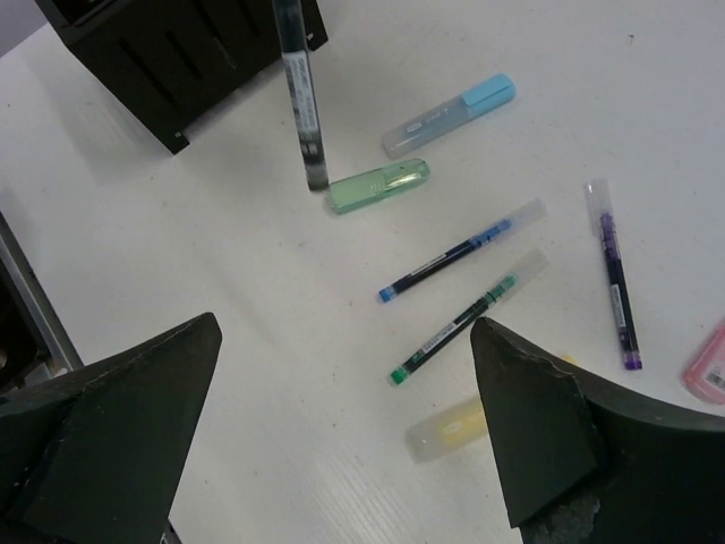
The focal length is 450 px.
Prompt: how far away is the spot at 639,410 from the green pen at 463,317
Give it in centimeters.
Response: Estimated: 24.5 centimeters.

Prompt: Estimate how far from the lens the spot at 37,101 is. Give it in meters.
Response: 0.485 meters from the camera.

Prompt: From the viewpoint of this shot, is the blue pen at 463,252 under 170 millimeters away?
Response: No

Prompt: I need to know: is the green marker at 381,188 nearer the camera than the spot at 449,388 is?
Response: No

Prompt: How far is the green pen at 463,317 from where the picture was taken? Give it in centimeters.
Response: Around 31.8 centimeters.

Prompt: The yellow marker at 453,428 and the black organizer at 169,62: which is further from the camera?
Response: It would be the black organizer.

